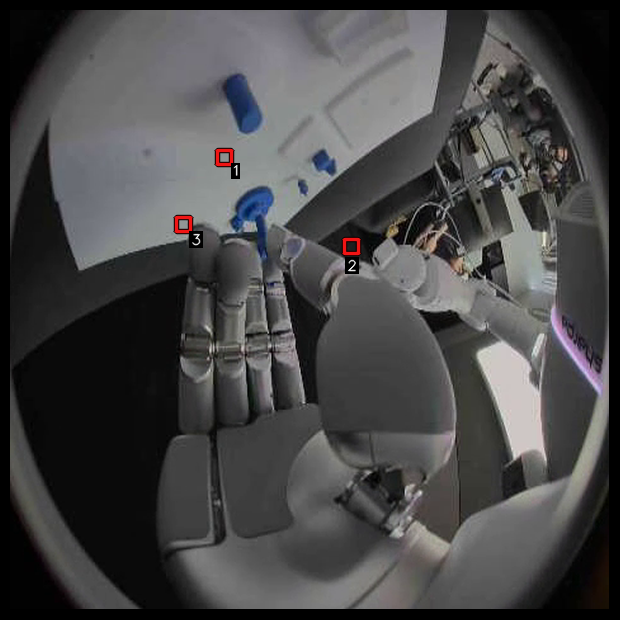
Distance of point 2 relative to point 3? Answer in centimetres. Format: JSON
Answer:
{"answer_cm": 228.0}
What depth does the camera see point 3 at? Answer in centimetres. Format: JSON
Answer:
{"answer_cm": 18.1}
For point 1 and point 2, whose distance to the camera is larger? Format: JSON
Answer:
{"answer": "point 2"}
